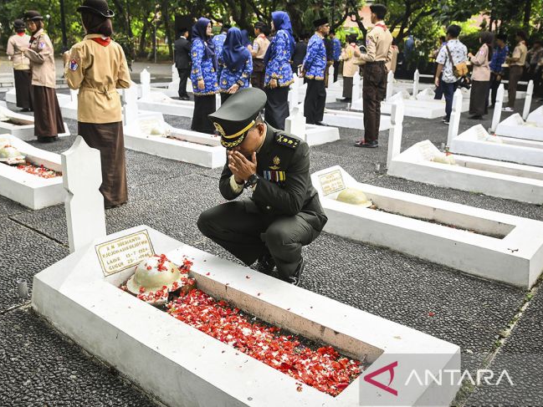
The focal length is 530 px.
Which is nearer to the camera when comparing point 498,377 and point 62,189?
point 498,377

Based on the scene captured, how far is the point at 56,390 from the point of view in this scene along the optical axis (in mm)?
2303

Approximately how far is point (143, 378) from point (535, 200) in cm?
430

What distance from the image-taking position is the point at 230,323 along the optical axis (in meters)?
2.67

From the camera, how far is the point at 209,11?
829 inches

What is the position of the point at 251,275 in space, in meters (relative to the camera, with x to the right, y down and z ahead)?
(-0.11, 0.40, 2.90)

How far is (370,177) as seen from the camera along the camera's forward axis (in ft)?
20.0

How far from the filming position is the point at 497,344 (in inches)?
107

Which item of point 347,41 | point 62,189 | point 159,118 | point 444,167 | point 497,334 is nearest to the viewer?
point 497,334

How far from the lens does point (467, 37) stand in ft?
63.4

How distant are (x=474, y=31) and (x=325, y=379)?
23.0 meters

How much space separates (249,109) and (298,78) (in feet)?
26.4

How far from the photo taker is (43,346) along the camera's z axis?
8.63 feet

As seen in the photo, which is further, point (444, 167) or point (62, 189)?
point (444, 167)

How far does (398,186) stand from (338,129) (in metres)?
3.60

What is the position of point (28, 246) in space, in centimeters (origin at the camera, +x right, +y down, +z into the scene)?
(-179, 31, 387)

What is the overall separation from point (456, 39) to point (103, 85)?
733cm

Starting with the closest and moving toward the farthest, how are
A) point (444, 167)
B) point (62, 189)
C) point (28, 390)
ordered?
point (28, 390) < point (62, 189) < point (444, 167)

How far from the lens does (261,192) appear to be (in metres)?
2.79

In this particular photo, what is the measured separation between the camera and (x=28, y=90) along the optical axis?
974cm

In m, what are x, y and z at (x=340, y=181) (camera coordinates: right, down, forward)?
(0.62, -0.20, 4.79)

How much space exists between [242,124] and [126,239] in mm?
1029
